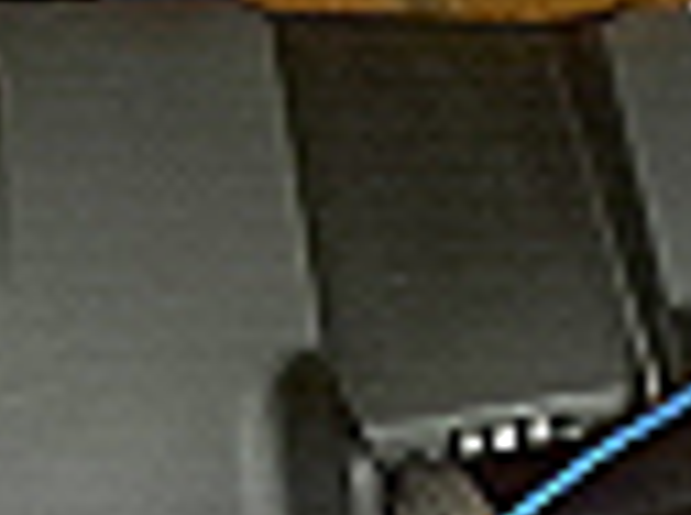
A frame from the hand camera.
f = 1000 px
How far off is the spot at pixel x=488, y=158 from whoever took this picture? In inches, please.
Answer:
about 21.3in
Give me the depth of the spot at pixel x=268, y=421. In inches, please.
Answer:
about 17.0in
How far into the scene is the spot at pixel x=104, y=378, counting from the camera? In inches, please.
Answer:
about 16.9in
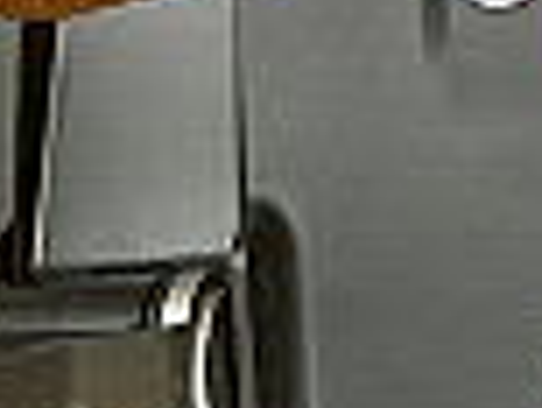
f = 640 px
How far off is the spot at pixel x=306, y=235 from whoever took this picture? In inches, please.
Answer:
about 16.2in
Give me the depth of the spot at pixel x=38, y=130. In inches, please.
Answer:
about 20.3in
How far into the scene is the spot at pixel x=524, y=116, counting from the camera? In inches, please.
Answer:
about 15.8in
